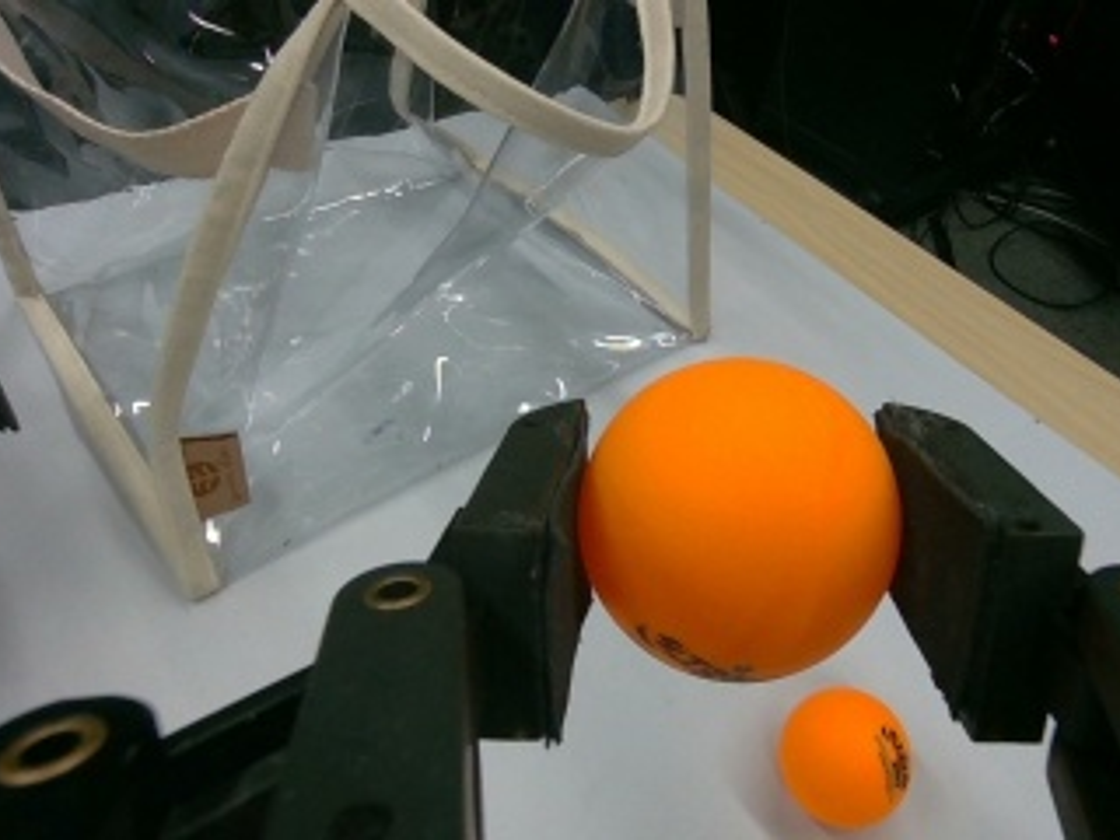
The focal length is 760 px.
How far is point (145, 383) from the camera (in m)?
0.329
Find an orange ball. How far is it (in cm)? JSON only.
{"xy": [740, 491], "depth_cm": 7.7}
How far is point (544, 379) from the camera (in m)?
0.359
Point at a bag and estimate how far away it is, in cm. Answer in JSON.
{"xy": [344, 218], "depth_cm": 42.8}
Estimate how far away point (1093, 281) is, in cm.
160.8
